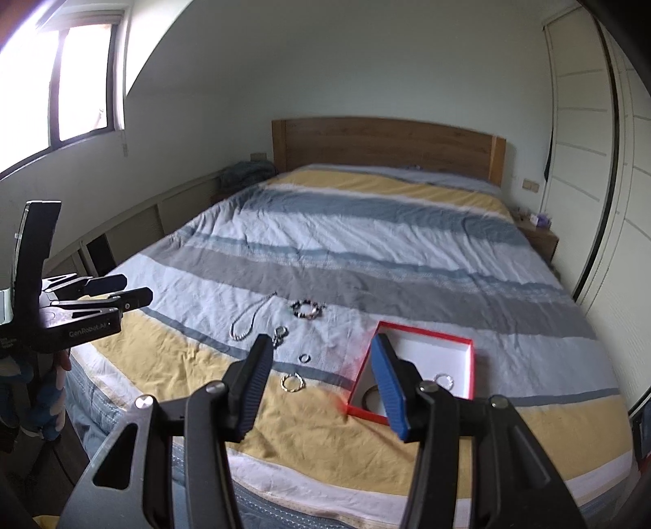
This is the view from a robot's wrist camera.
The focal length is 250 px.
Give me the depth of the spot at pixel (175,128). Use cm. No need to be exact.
roughly 137 centimeters
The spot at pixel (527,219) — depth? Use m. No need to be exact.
roughly 1.46 meters
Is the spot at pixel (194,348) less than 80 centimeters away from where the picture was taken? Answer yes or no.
yes
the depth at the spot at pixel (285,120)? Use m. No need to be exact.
roughly 1.77 meters
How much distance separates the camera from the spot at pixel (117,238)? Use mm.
roughly 1169 millimeters
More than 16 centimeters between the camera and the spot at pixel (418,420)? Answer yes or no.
no
